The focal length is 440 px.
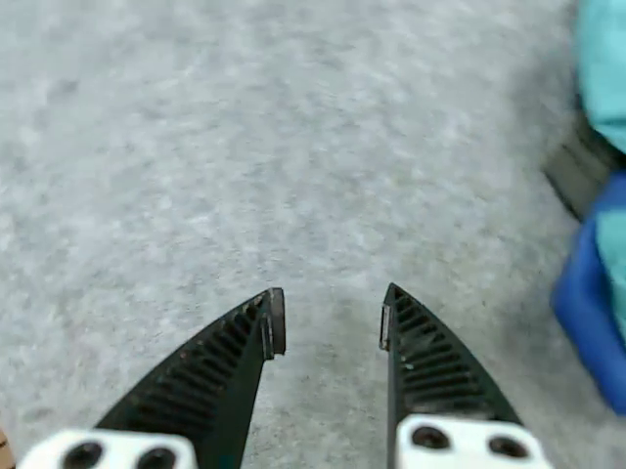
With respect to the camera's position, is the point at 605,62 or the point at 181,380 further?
the point at 605,62

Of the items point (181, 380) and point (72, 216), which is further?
point (72, 216)

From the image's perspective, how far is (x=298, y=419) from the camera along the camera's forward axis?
0.178 metres

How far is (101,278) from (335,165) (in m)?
0.103

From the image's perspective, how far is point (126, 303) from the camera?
178mm

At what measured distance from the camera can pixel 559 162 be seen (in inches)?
6.59

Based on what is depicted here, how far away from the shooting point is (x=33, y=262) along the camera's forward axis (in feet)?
0.584

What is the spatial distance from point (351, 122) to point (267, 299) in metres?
0.082

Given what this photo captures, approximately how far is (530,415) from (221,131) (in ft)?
0.534

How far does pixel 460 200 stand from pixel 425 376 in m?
0.097

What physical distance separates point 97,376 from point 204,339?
0.098 metres

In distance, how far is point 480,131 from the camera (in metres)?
0.170

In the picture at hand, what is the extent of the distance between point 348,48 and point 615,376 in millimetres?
155

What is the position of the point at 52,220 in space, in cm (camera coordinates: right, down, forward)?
(-9.8, -0.3, 17.7)

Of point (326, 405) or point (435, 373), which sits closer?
point (435, 373)

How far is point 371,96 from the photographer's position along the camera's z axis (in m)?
0.170

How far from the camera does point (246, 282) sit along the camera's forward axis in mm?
175

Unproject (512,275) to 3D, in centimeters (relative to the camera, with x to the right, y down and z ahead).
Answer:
(8.2, 1.8, 17.4)

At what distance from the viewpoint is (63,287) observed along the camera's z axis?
178mm

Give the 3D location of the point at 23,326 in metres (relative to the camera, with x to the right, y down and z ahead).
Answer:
(-0.111, 0.040, 0.179)

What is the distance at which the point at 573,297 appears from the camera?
0.542 ft
